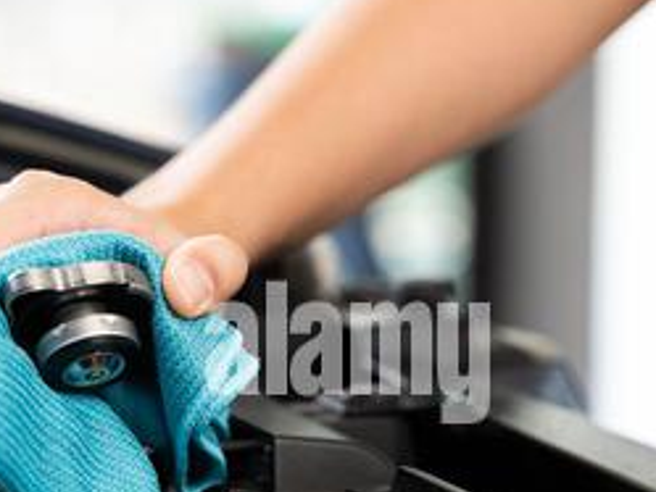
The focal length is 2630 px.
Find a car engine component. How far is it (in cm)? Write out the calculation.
Location: (80, 319)
Edges: (6, 309), (146, 330)
Size in the image = sqrt((146 - 6)^2 + (330 - 309)^2) = 142 px
Physical size: about 5.6 cm
Distance = focal length * physical size / size in the image = 2630 * 5.6 / 142 = 103.7 cm
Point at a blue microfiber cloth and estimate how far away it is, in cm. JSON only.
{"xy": [82, 435], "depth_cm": 105.4}
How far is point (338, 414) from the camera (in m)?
1.231
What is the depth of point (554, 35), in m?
1.370
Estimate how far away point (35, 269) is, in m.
1.053
